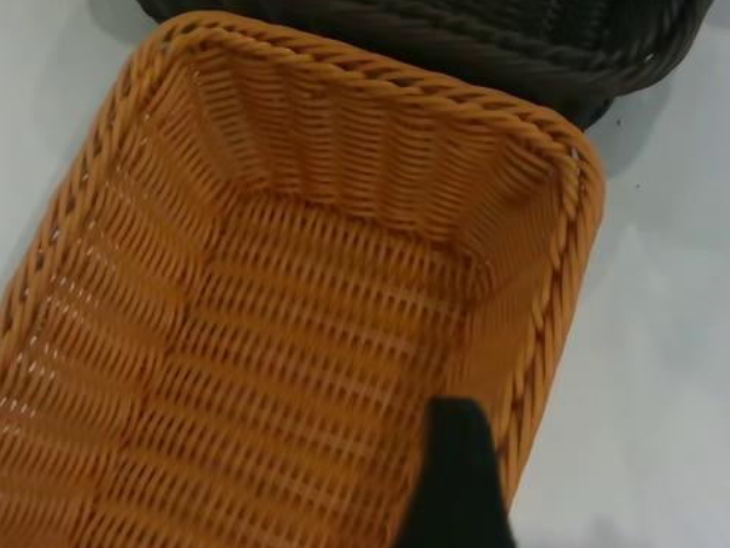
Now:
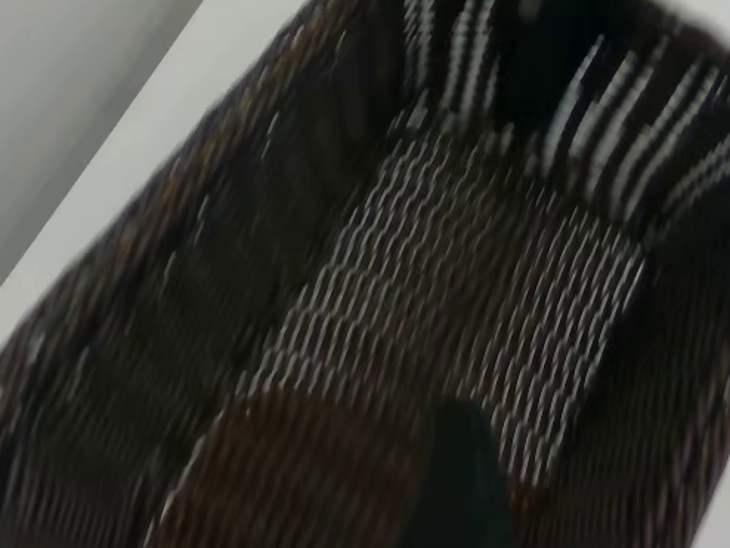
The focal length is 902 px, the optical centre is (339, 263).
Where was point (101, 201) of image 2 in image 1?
out of view
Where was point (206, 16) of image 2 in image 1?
out of view
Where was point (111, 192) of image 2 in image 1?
out of view
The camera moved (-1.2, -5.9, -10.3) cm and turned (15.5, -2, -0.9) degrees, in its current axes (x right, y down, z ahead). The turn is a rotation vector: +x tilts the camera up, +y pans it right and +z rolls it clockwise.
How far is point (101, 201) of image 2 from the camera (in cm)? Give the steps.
In image 1: out of view, so can't triangulate
Estimated depth ≈ 75.7 cm
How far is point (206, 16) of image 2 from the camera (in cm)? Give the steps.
In image 1: out of view, so can't triangulate
Estimated depth ≈ 87.9 cm
